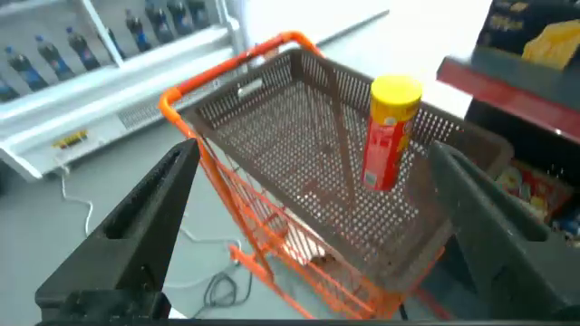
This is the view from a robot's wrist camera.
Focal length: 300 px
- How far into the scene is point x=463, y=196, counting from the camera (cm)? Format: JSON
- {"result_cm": 10.3}
